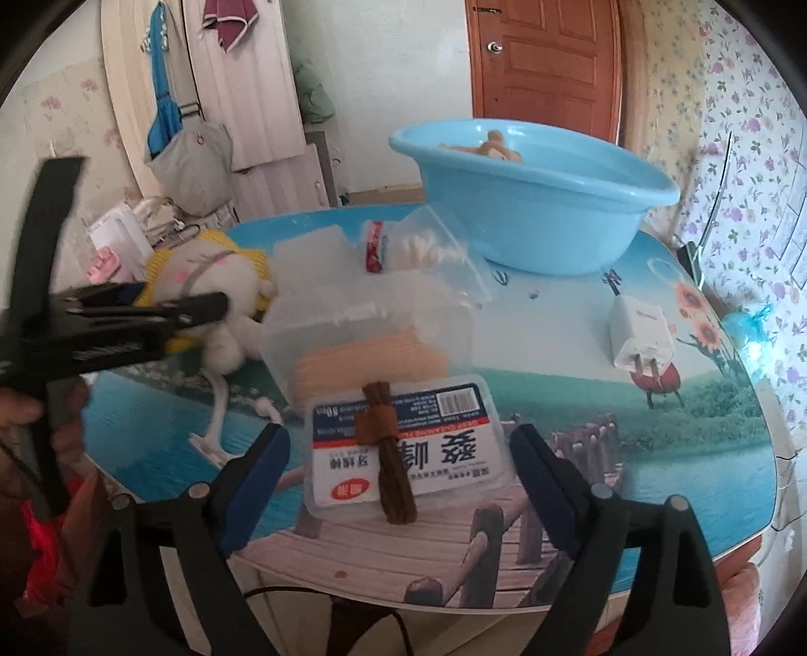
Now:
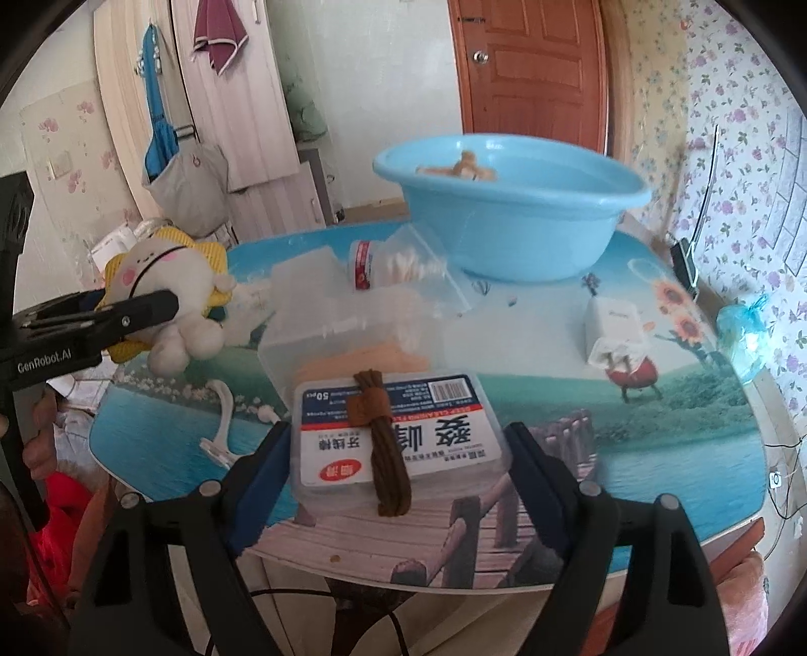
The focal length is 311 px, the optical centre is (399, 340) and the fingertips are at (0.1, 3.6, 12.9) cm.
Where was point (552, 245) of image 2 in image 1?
[576, 237]
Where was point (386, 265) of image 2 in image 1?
[402, 247]
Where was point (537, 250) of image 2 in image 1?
[561, 240]
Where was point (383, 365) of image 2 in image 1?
[399, 361]
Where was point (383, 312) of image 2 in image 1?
[399, 299]
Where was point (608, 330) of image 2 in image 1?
[637, 331]
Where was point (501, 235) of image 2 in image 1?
[527, 222]
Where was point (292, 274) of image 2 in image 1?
[298, 253]
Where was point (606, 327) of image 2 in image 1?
[635, 328]
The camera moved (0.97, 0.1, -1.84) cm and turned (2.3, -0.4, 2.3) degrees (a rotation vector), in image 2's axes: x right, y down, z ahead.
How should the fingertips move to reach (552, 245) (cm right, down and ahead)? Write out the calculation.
Match in image 1: (576, 237)
Lens distortion: too large to triangulate
Depth by eye: about 18.8 cm
Right of the camera: about 10.5 cm
Down from the camera: about -6.6 cm
Offset = (right, down, depth) - fingertips = (10.5, -6.6, 18.8) - (0.1, 3.6, 12.9) = (10.4, -10.2, 5.9) cm
Would closing now pinch that exact spot? no
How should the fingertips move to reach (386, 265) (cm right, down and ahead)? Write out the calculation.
Match in image 1: (402, 247)
Lens distortion: small
Without the rotation = (402, 247) rotated by (-2.3, 0.4, -2.3) degrees = (401, 260)
Disparity in x = 401 - 386 = 15 px
Pixels from centre = 401 - 399 = 2 px
Depth = (focal length * move right - pixels from centre * move ahead) / disparity = (311 * 0.97 - 2 * (-1.84)) / 15 = (301.67 - (-3.68)) / 15 = 305.35 / 15 = 20.4 cm
Right of the camera: about -0.9 cm
Down from the camera: about -5.1 cm
Offset = (right, down, depth) - fingertips = (-0.9, -5.1, 20.4) - (0.1, 3.6, 12.9) = (-1.0, -8.7, 7.5) cm
Would closing now pinch that exact spot? no
